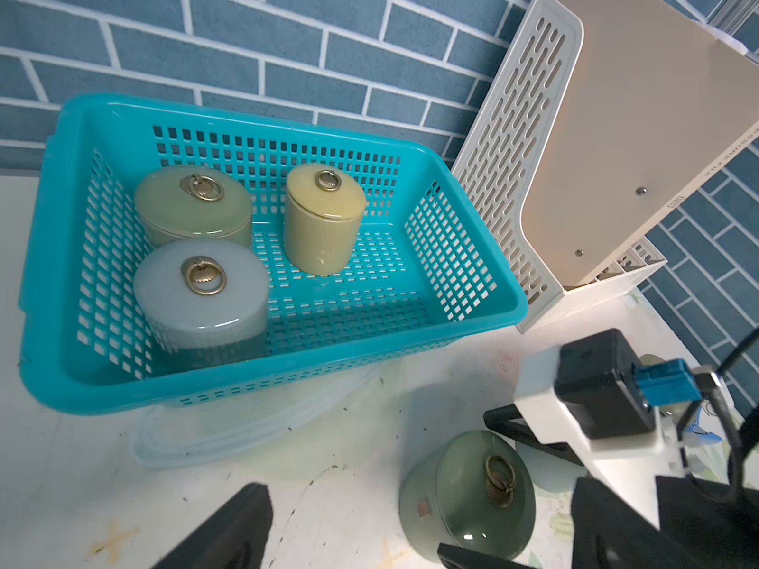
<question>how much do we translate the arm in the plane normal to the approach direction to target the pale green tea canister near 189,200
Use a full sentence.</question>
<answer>To center the pale green tea canister near 189,200 on the tool axis, the gripper moves 18.1 centimeters left and 4.4 centimeters up.</answer>
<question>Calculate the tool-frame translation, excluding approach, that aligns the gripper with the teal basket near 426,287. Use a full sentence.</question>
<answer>Aligning the claw with the teal basket near 426,287 in the end effector's frame takes 0.8 centimeters right and 8.6 centimeters down.</answer>
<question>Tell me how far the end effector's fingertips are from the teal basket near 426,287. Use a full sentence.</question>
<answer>The Euclidean distance from the gripper fingertips to the teal basket near 426,287 is 33.8 centimeters.</answer>
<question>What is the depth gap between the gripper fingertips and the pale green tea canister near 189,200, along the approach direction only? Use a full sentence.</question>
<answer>The forward distance from the fingertips along the gripper's axis to the pale green tea canister near 189,200 is 19.5 centimeters.</answer>
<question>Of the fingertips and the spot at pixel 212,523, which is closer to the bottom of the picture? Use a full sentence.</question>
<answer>The spot at pixel 212,523 is closer to the bottom edge than the fingertips.</answer>
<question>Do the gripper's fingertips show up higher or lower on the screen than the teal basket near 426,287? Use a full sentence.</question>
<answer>In the image, the gripper's fingertips appear lower than the teal basket near 426,287.</answer>
